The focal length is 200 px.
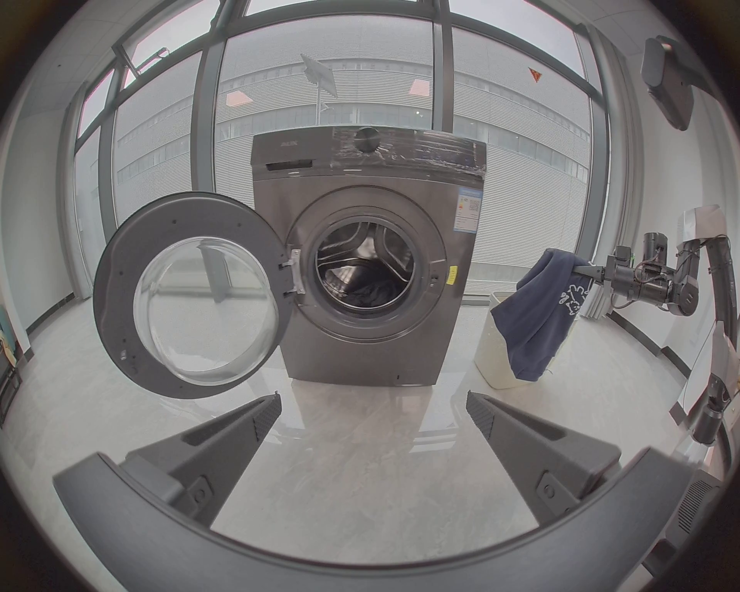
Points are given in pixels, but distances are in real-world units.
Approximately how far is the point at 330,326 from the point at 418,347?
0.29 meters

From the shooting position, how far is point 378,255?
79.5 cm

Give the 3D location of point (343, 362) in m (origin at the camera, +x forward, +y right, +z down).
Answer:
(0.676, -0.094, 0.235)

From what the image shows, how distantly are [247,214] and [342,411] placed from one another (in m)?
0.66

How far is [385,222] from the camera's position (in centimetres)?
47.2

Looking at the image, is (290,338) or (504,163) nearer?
(290,338)

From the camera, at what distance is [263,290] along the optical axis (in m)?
0.38

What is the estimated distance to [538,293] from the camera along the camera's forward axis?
345 millimetres

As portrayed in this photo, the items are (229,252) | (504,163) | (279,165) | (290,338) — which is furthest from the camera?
(504,163)

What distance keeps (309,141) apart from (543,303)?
62.9 centimetres

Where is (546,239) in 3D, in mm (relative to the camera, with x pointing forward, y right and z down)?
(1242, 1406, -442)

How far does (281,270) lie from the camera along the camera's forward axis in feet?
1.54

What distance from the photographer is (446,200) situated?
440 millimetres

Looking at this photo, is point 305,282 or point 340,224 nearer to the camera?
point 340,224

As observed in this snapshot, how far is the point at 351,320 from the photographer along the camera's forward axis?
0.60 metres

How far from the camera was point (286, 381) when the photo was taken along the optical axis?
73.5 centimetres

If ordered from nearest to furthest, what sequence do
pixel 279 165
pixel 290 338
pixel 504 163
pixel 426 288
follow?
1. pixel 279 165
2. pixel 426 288
3. pixel 290 338
4. pixel 504 163

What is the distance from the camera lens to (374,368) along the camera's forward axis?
0.69 meters

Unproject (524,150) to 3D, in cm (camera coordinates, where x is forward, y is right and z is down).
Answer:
(95.9, 105.7, -98.8)

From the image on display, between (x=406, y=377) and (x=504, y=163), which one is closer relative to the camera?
(x=406, y=377)

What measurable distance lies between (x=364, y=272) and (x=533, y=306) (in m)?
0.62

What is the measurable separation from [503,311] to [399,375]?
0.44 metres

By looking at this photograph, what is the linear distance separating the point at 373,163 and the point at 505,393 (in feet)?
3.12
